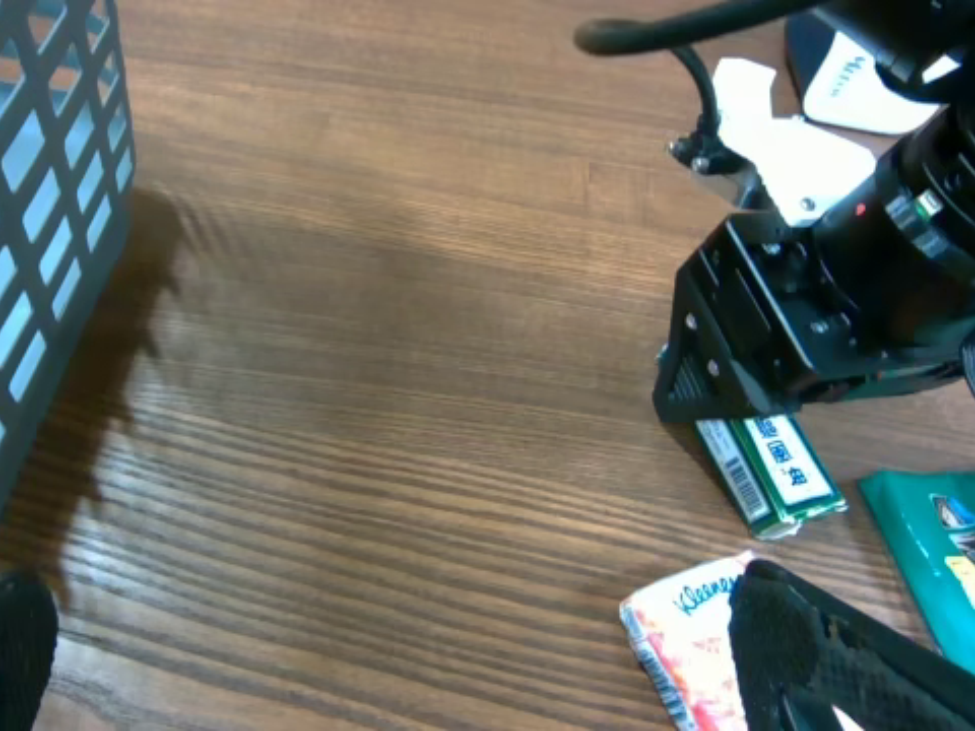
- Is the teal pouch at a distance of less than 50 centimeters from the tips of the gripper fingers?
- yes
